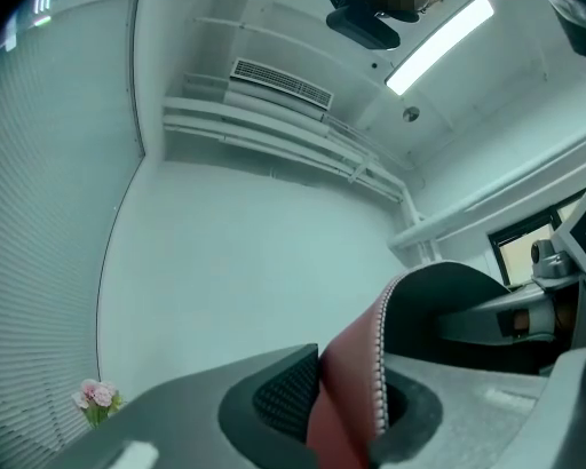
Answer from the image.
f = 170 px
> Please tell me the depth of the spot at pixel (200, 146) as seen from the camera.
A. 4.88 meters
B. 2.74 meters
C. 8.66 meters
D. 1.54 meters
D. 1.54 meters
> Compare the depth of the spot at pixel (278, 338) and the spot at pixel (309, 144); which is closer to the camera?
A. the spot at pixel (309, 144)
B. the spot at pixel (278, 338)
B. the spot at pixel (278, 338)
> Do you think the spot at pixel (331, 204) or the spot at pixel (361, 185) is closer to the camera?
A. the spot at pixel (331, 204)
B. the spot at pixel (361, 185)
A. the spot at pixel (331, 204)
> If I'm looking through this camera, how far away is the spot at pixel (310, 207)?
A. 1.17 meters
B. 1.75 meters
B. 1.75 meters
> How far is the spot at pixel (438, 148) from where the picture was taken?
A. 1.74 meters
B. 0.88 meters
A. 1.74 meters
